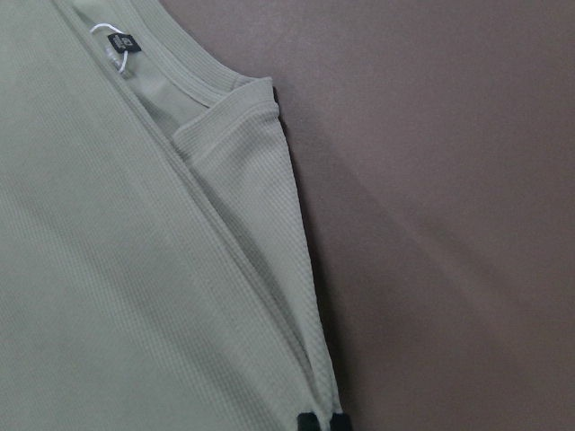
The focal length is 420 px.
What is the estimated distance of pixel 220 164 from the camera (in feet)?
0.733

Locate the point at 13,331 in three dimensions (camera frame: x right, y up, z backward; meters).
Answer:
(-0.160, -0.069, -0.242)

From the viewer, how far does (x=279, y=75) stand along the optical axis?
0.226 meters

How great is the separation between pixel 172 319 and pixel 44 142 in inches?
5.65

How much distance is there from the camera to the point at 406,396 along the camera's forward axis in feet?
0.613

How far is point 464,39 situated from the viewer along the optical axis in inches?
8.23

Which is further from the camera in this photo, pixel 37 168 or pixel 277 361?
pixel 37 168

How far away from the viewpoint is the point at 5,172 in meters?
0.262

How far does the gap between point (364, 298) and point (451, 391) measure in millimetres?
55

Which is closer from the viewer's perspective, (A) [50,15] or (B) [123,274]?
(B) [123,274]

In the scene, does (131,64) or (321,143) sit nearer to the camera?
(321,143)

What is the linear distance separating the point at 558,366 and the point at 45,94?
1.042 ft

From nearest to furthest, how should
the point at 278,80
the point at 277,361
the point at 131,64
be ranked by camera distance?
the point at 277,361 → the point at 278,80 → the point at 131,64

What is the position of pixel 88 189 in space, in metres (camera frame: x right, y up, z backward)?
(-0.117, 0.015, -0.243)

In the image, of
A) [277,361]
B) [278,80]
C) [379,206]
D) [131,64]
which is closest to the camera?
[277,361]

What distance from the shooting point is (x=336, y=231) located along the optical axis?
0.205 m

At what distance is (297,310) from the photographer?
0.581 feet

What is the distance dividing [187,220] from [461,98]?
15.2 centimetres

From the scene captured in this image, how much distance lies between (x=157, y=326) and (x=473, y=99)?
0.195 meters

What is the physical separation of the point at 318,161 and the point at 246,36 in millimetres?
87

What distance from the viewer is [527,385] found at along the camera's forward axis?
177mm

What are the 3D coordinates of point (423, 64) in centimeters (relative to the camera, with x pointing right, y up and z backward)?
(6.9, 7.7, -21.2)

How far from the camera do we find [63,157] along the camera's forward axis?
252 mm
